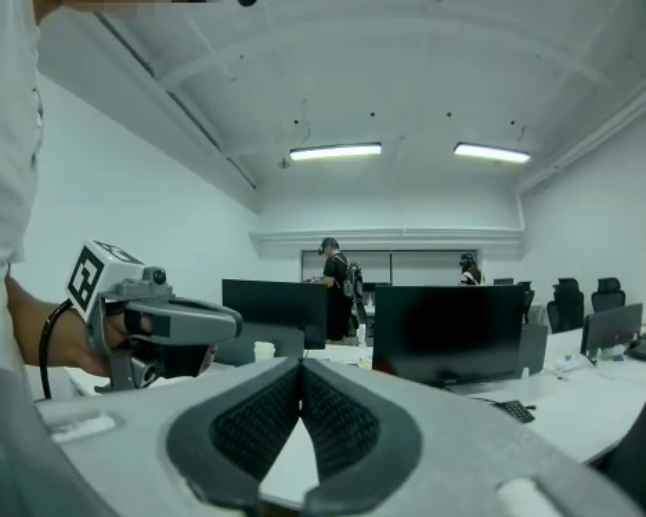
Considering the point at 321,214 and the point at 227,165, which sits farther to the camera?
the point at 321,214

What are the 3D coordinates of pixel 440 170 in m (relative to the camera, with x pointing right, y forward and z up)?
(2.324, 3.659, 1.692)

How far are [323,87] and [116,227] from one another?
2688 mm

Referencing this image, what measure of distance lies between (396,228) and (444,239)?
3.287 ft

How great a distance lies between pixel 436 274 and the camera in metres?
3.975

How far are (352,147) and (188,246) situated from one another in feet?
7.820

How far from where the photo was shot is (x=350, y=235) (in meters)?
3.572

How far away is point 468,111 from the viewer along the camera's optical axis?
2.223m

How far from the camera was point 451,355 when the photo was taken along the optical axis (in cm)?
69.1

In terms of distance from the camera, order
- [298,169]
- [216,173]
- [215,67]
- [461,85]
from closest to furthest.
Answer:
[215,67]
[461,85]
[216,173]
[298,169]

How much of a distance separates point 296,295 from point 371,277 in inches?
126.32

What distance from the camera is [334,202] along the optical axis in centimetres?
396.2

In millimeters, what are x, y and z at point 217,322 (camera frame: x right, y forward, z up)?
(-91, 165, -57)

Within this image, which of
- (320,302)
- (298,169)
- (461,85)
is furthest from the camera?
(298,169)

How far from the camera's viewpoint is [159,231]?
71.08 inches

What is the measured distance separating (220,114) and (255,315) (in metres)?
2.859

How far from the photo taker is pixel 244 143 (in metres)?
2.892

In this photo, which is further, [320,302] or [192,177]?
[192,177]

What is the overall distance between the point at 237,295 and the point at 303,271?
311.8cm

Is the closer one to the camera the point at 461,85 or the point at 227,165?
the point at 461,85

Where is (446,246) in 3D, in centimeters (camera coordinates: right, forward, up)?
(245.3, 388.4, 22.2)

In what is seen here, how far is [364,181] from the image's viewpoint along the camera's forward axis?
12.859 feet

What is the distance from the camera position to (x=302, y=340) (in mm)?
928
